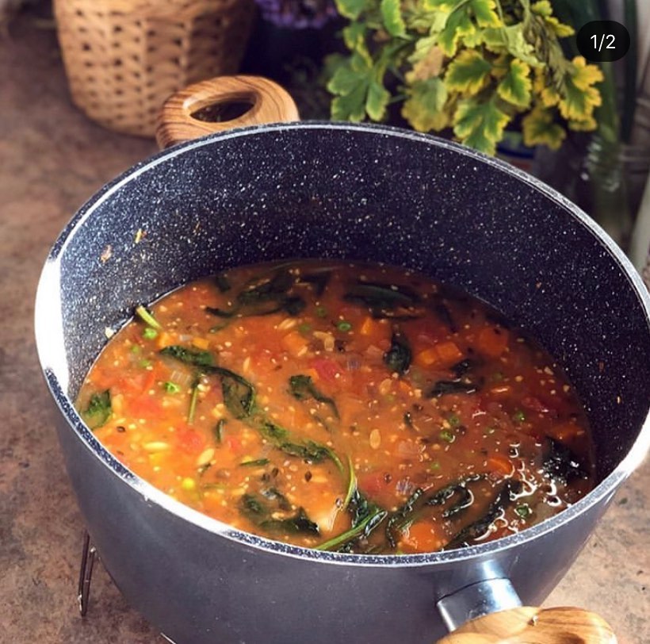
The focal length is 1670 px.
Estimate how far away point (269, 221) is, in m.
0.89
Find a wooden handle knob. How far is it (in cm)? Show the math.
Location: (222, 95)
Edges: (158, 120), (288, 95)
Size in the image = √((288 − 158)² + (120 − 95)²) = 132 px
Physical size ≈ 6.8 cm
Depth = focal length × physical size / size in the image = 1670 × 6.8 / 132 = 86.0 cm
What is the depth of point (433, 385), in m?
0.84
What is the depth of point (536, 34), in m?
0.91
